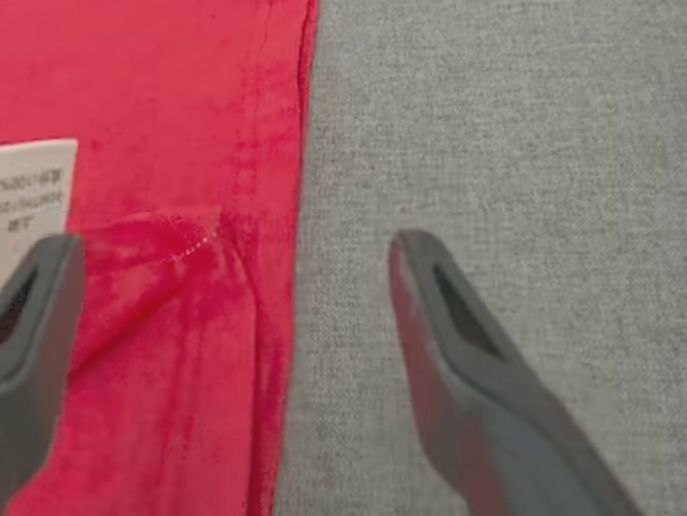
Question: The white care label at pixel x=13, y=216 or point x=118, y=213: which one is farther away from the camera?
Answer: I think point x=118, y=213.

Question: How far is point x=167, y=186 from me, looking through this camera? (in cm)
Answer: Somewhere near 20.1 centimetres.

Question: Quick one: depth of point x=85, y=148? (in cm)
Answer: About 20.9 centimetres.

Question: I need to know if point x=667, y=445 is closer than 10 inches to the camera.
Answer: yep

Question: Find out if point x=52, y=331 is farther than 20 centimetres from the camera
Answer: nope

